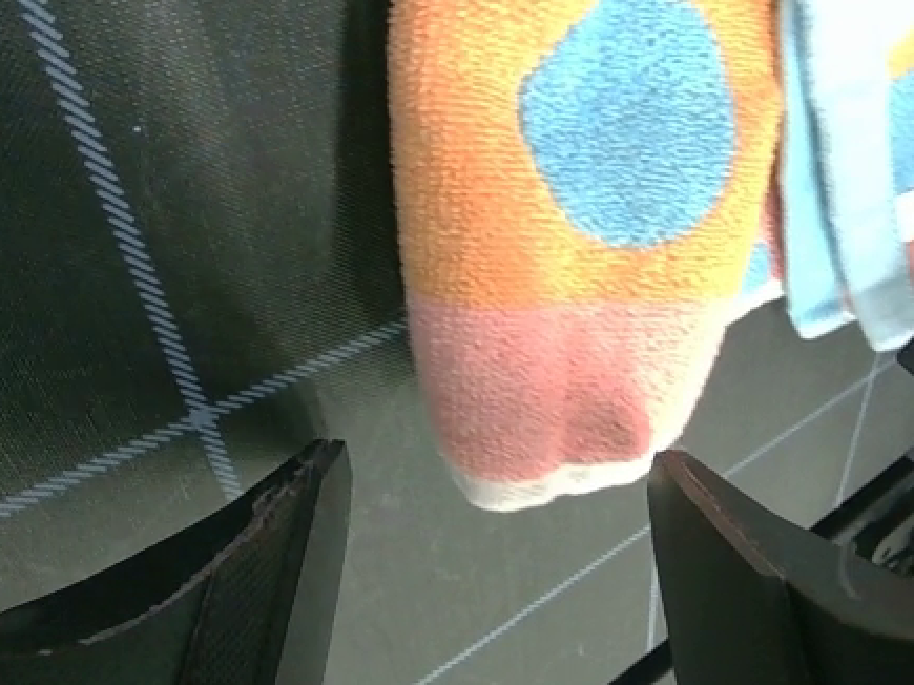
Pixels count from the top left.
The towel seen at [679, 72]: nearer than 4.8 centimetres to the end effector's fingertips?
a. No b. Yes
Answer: a
